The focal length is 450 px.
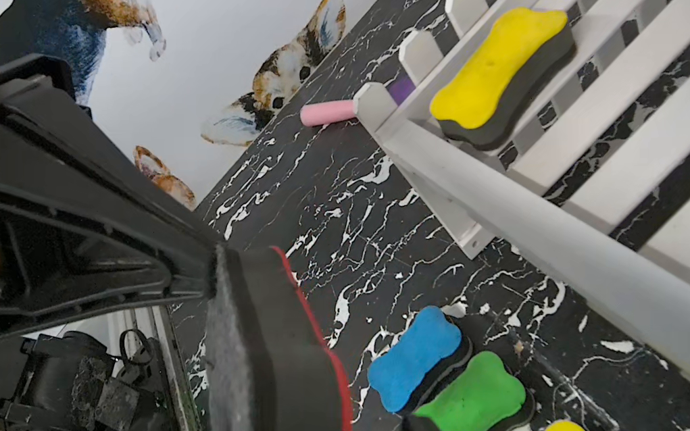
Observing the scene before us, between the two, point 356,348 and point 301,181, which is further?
point 301,181

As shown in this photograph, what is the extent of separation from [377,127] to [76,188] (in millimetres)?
178

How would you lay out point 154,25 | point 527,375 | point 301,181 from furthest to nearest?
1. point 154,25
2. point 301,181
3. point 527,375

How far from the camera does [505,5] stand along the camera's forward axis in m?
0.26

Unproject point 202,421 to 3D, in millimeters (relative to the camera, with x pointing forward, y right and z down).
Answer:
(438, -140, 184)

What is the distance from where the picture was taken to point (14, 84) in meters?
0.14

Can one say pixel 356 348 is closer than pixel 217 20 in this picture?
Yes

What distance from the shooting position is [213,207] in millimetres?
621

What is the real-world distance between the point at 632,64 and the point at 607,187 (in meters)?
0.06

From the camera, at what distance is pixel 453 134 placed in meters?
0.24

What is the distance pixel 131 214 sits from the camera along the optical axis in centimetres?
12.9

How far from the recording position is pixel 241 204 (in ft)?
1.93

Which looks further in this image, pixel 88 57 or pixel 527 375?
pixel 88 57

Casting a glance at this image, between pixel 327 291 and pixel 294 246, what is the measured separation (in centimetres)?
7.6

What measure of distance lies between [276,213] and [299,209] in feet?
0.12

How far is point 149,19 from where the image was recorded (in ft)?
1.89

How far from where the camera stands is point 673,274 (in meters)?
0.17

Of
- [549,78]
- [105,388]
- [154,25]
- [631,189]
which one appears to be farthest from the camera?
[154,25]

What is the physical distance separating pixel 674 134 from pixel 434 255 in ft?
0.70

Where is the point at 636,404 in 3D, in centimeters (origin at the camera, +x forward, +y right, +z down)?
(27.5, 15.3, 9.3)

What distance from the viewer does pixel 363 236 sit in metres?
0.44

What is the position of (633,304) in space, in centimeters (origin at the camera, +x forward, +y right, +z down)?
(16.2, 9.1, 2.6)

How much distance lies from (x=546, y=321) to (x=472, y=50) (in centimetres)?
17.0
